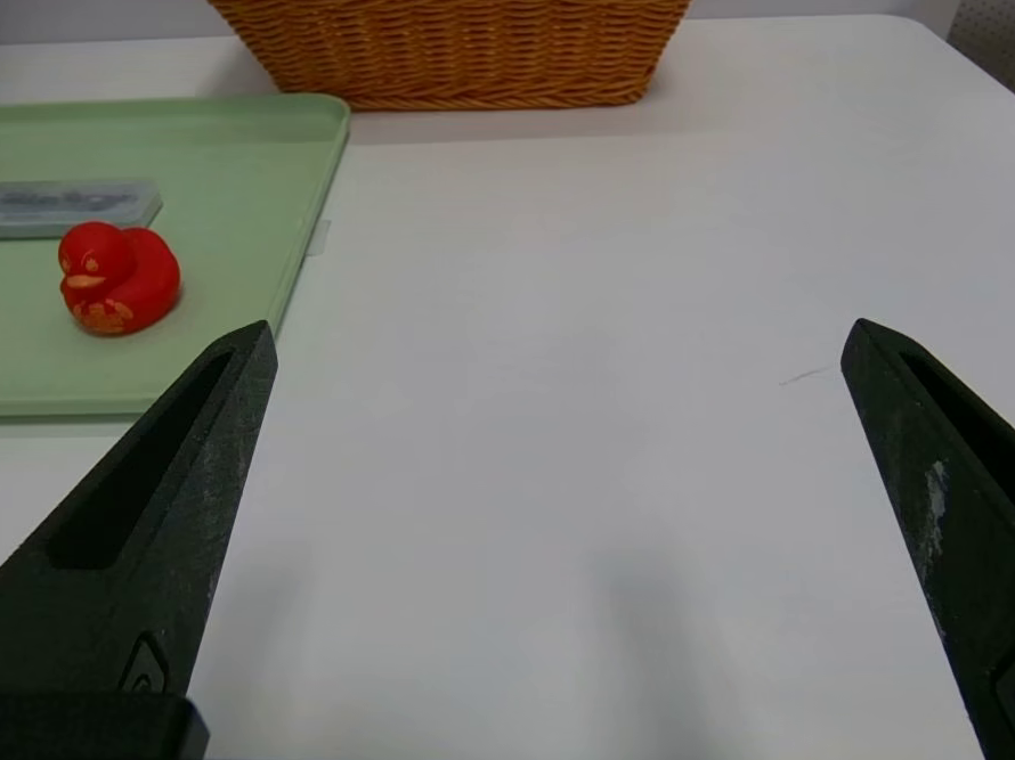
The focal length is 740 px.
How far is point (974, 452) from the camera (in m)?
0.088
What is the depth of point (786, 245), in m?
0.325
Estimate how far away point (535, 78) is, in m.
0.426
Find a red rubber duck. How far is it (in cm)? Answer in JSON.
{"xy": [119, 264], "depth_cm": 28.0}
